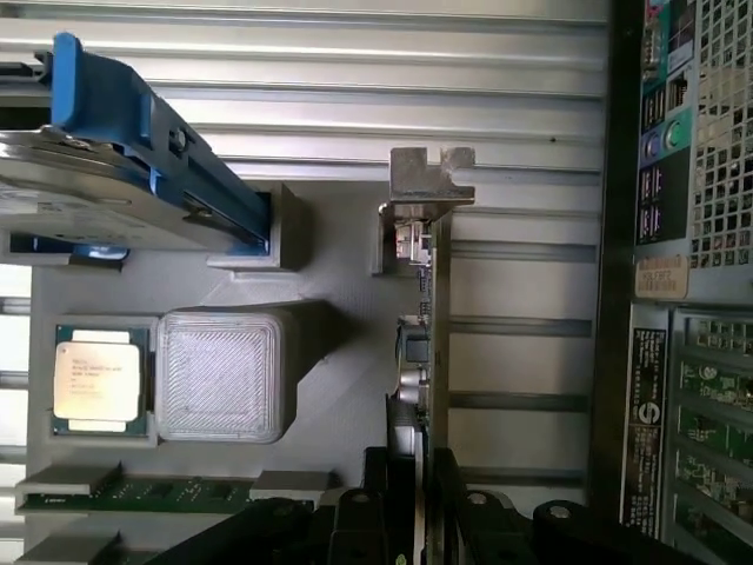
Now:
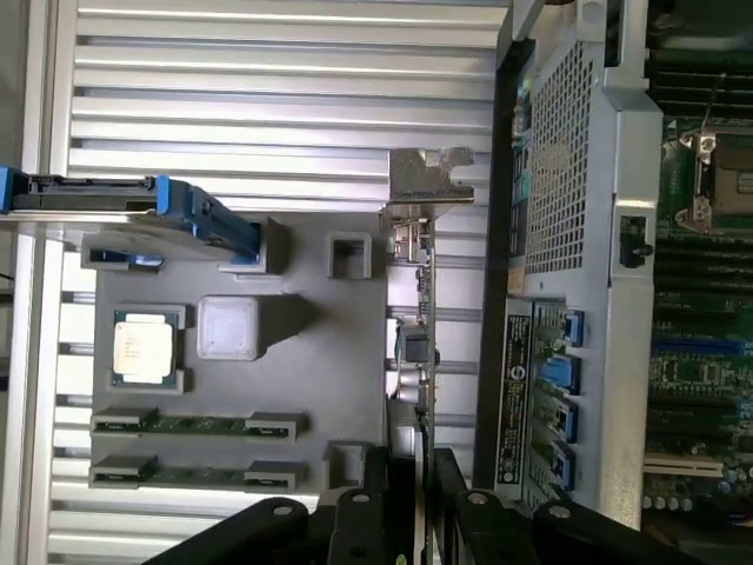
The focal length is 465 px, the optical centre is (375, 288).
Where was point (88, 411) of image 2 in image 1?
[21, 469]
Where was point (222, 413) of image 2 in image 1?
[217, 472]
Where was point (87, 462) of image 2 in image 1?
[19, 541]
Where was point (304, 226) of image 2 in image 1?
[334, 204]
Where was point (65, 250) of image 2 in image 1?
out of view
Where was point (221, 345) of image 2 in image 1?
[207, 415]
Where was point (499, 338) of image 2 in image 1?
[623, 361]
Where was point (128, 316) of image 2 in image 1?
[76, 332]
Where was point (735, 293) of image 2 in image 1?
out of view
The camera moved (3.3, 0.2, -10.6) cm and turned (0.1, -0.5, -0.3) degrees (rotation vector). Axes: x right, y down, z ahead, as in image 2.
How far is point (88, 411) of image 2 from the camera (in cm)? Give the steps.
Match in image 1: (21, 469)
Lens distortion: small
With the camera's turn undone = (21, 469) rotated by (-0.1, 0.5, 0.3) degrees = (26, 467)
Parallax in x = 26 - 88 = -62 px
Pixels from centre = 26 - 375 = -349 px
Depth = (focal length · move right - pixels from centre · move ahead) / parallax = (465 · 3.3 - (-349) · (-10.6)) / (-62) = (1534.5 - 3699.4) / (-62) = -2164.9 / (-62) = 34.9 cm
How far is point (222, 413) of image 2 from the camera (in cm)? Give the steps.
Match in image 1: (217, 472)
Lens distortion: small
With the camera's turn undone = (217, 472) rotated by (-0.1, 0.5, 0.3) degrees = (220, 472)
Parallax in y = 472 - 413 = 59 px
Pixels from centre = 472 - 288 = 184 px
Depth = (focal length · move down - pixels from centre · move ahead) / parallax = (465 · 0.2 - 184 · (-10.6)) / 59 = (93 - (-1950.4)) / 59 = 2043.4 / 59 = 34.6 cm
